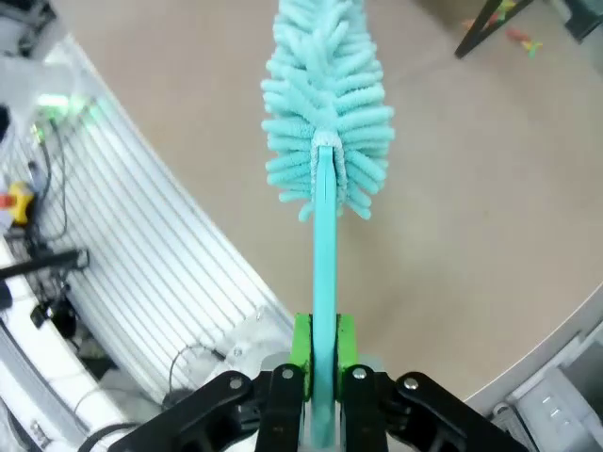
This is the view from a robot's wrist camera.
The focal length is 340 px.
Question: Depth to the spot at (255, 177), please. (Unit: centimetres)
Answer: around 43.2 centimetres

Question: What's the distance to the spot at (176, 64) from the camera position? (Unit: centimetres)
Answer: around 42.7 centimetres

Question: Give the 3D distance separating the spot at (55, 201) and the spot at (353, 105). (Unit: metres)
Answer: around 0.795 metres

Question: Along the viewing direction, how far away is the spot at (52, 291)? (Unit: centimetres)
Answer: around 61.8 centimetres

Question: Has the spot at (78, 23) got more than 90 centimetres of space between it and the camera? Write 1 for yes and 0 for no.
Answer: 0

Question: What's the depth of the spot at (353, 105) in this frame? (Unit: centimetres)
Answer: around 15.4 centimetres

